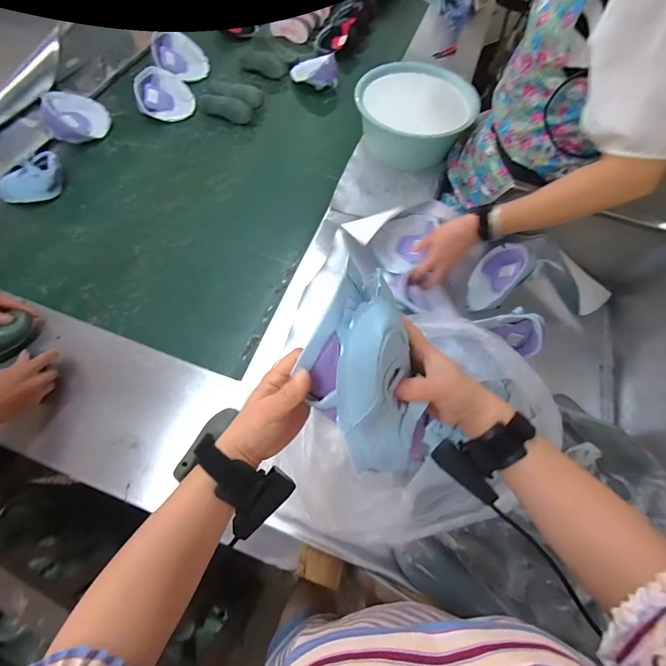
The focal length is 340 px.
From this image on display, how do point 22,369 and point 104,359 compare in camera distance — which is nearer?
point 22,369

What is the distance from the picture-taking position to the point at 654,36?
41.9 cm

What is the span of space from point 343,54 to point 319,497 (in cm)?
130.6

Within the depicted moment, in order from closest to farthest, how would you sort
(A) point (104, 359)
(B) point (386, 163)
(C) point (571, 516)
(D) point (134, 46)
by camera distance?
(C) point (571, 516), (A) point (104, 359), (B) point (386, 163), (D) point (134, 46)

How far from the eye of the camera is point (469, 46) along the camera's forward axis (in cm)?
130.6

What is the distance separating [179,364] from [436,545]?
538mm

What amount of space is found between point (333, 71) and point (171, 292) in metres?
0.85

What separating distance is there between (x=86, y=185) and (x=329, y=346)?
3.011ft

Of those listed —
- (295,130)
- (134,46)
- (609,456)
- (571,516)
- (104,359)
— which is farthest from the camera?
(134,46)

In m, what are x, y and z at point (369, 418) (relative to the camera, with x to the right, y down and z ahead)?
(0.030, 0.071, 0.285)

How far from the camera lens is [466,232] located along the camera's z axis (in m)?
0.61

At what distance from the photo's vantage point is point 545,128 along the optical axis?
2.086ft

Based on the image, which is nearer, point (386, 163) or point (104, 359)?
point (104, 359)

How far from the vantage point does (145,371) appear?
65.2 centimetres

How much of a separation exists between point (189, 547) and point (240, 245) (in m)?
0.67

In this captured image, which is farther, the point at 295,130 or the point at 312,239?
the point at 295,130

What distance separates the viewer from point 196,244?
81.9 centimetres

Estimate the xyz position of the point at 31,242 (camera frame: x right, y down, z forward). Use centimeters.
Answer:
(-68.8, -20.7, 78.2)

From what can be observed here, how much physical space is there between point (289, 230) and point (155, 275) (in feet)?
1.07

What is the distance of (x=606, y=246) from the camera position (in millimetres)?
765

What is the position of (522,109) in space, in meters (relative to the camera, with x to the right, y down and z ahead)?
(0.358, -0.423, 0.648)

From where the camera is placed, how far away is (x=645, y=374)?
2.041 ft

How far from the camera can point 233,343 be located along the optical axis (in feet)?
2.47
